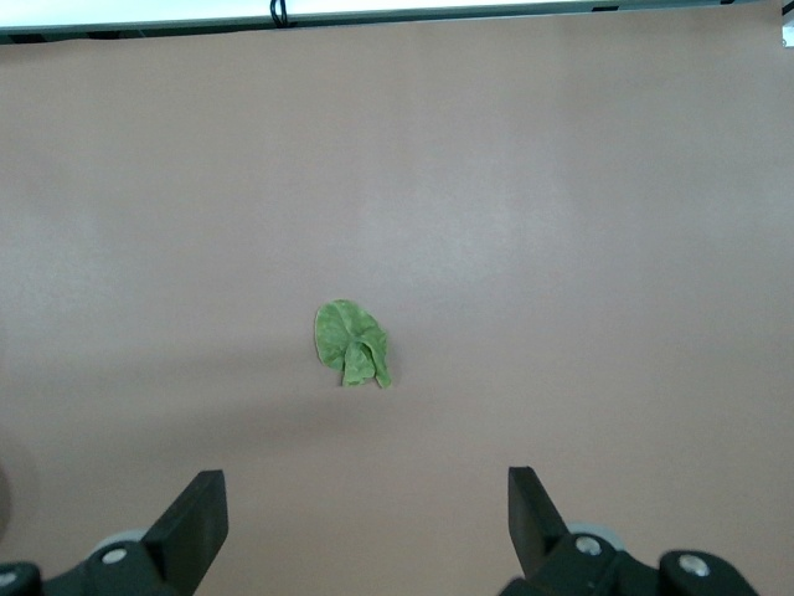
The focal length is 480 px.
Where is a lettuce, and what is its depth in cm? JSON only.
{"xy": [351, 343], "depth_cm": 62.0}
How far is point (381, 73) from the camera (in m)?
0.623
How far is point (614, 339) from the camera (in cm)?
64.2
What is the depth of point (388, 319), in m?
0.631
